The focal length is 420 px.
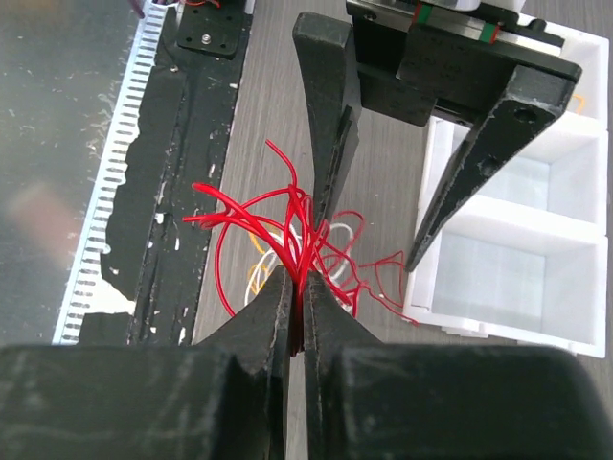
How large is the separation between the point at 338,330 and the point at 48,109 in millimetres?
483

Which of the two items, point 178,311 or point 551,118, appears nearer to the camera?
point 551,118

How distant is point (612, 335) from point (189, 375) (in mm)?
582

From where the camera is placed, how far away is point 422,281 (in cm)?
41.8

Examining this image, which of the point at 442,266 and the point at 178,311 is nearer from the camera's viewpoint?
the point at 178,311

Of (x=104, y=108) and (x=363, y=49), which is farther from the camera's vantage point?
(x=104, y=108)

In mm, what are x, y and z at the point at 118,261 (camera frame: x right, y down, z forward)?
(-190, 31, 417)

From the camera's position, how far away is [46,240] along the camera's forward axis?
41.3 centimetres

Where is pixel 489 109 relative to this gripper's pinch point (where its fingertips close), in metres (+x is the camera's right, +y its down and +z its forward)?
(0.074, -0.064, 0.009)

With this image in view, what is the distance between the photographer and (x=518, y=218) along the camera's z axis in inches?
15.90

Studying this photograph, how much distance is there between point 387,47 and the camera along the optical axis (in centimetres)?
18.5

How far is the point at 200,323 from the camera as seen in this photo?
41.6 cm

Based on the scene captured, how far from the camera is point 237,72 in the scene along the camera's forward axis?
49.0cm

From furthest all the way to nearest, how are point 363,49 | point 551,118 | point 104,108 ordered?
point 104,108 → point 363,49 → point 551,118

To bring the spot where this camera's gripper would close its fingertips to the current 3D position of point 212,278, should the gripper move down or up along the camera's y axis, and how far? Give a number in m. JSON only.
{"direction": "down", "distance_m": 0.033}

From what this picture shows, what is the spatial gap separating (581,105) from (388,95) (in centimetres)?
39.5

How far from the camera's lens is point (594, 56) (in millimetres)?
479

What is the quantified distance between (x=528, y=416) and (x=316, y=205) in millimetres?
195

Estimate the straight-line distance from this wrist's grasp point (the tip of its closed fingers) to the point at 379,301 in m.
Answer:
0.314

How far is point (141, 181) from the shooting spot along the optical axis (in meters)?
0.439

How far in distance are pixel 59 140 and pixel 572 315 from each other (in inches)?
22.31

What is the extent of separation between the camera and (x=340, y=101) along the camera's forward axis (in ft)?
0.593

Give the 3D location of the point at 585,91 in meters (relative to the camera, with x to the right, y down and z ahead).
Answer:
(0.326, -0.162, 0.480)

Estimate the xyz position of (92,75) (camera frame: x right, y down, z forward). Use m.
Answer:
(-0.241, -0.174, 0.463)

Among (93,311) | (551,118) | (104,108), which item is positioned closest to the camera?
(551,118)

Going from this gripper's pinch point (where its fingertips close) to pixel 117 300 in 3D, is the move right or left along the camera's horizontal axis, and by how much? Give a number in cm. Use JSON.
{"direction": "left", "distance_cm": 18.4}

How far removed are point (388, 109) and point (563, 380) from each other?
214mm
